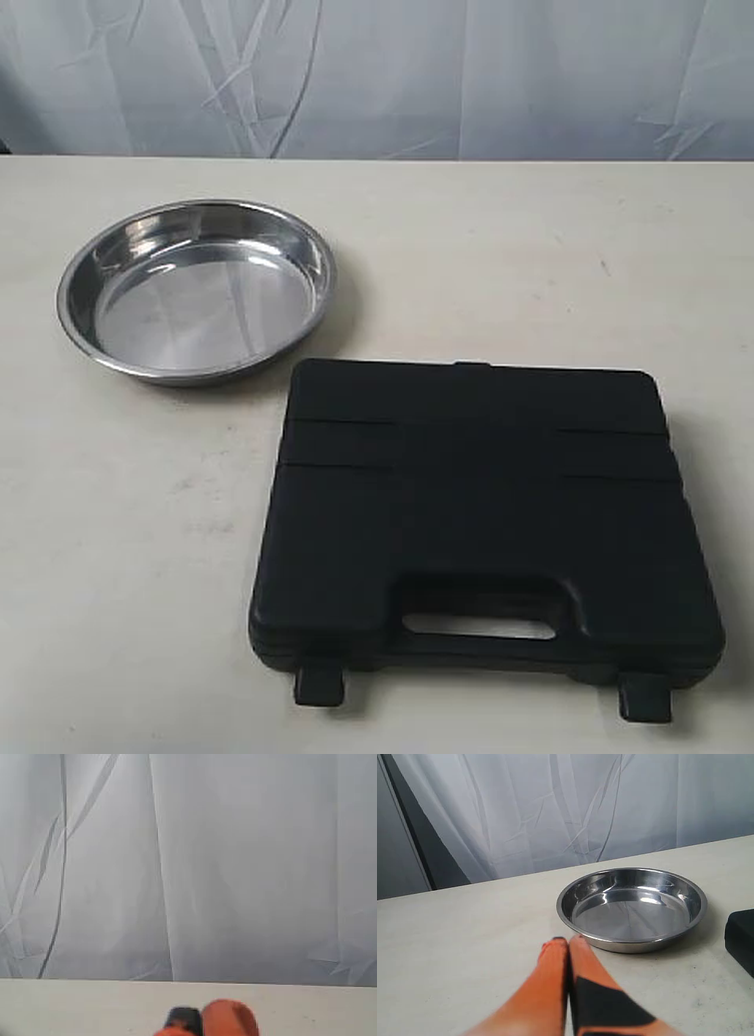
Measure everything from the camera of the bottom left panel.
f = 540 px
**Question:** From where this photo was taken, how far away is the point at (x=339, y=805)?
**Answer:** Approximately 659 mm

**Question:** Can you estimate how far the point at (x=221, y=787) is from the point at (x=55, y=858)?
**Answer:** Approximately 256 mm

**Question:** What's the depth of the point at (x=61, y=789) in this frame?
**Answer:** Approximately 718 mm

**Question:** Please tell me the depth of the point at (x=55, y=858) as seen from the camera.
**Answer:** Approximately 757 mm

**Question:** Tell me the distance from the camera to the point at (x=114, y=810).
**Answer:** Approximately 715 mm

**Question:** For this image, is the point at (x=314, y=954) less than 470 mm away from the camera? (yes/no)
**Answer:** No

**Question:** Does the point at (x=220, y=959) sit beyond the 500 mm mark from the camera? (yes/no)
**Answer:** Yes

**Question:** How far off is the point at (x=221, y=787) from whoever took this picture?
**Answer:** Approximately 678 mm

